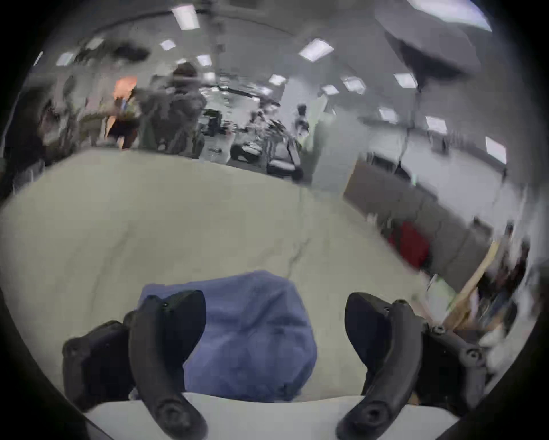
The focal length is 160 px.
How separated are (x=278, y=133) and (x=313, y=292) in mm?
3251

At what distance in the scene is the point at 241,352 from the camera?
162 mm

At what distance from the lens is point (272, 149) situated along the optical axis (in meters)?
3.76

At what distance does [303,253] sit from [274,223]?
138 millimetres

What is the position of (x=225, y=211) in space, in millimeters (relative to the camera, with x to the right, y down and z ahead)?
(-144, -25, 459)

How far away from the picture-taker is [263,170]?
11.074 feet

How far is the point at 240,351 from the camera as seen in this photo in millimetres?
164

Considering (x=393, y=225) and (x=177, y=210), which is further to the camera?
(x=393, y=225)

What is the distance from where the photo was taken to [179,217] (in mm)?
360

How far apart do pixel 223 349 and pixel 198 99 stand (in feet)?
3.92

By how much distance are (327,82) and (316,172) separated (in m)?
5.55

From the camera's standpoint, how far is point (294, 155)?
296.3cm

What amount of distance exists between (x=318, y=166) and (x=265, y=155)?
4.690 feet

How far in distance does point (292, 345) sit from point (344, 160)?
11.598ft

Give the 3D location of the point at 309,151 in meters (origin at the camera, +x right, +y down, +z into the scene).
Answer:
(0.779, -1.559, 3.438)

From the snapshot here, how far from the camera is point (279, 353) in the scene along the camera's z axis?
0.17 meters

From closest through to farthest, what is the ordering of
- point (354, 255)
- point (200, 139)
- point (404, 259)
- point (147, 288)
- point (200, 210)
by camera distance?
point (147, 288) < point (200, 210) < point (354, 255) < point (404, 259) < point (200, 139)

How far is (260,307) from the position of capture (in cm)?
23.5

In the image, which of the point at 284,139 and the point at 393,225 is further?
the point at 284,139

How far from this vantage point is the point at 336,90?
543.5 centimetres

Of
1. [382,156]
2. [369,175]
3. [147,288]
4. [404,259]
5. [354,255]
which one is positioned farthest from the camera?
[382,156]

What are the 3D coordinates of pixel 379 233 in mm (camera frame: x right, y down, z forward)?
(613, 77, 833)
